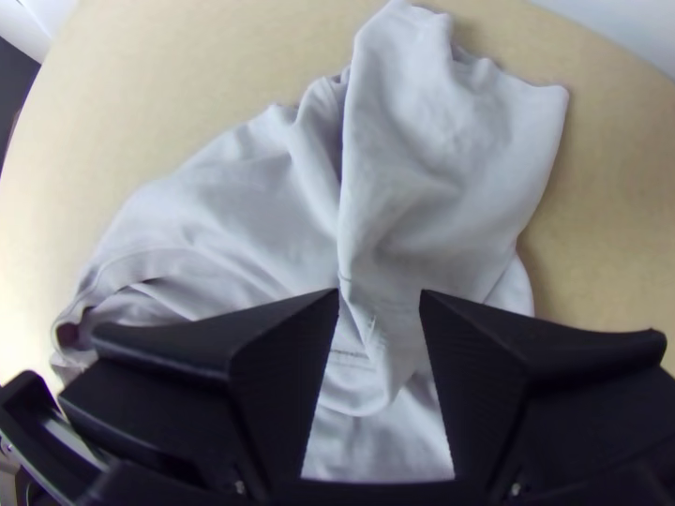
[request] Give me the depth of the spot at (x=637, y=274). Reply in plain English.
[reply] It's roughly 165 mm from the lens.
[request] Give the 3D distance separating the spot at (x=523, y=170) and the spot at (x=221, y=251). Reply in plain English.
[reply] Somewhere around 196 mm.
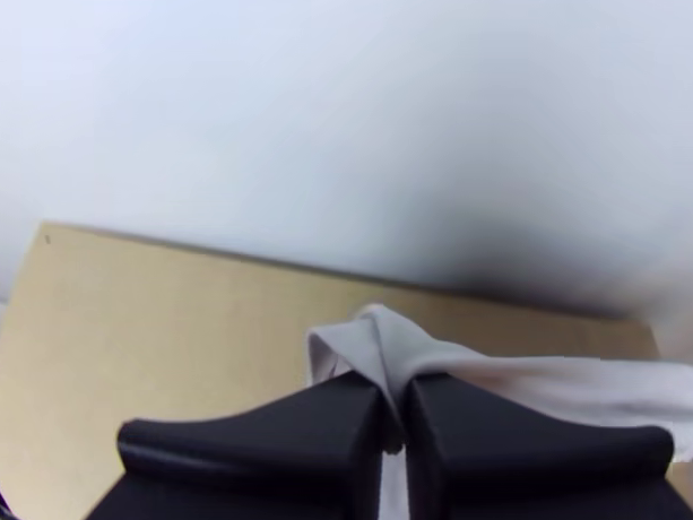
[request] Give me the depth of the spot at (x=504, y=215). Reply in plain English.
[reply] It's roughly 465 mm from the lens.
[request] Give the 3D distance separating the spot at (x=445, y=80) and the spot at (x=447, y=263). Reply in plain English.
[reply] Somewhere around 299 mm.
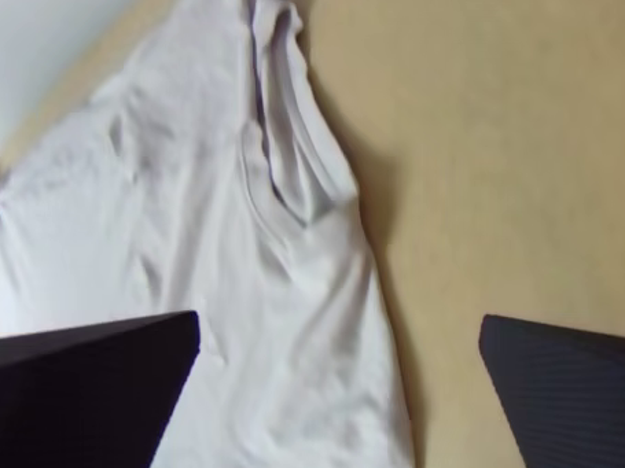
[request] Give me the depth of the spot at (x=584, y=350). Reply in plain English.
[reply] It's roughly 66 mm from the lens.
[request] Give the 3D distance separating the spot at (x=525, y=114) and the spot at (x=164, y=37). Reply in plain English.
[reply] Somewhere around 355 mm.
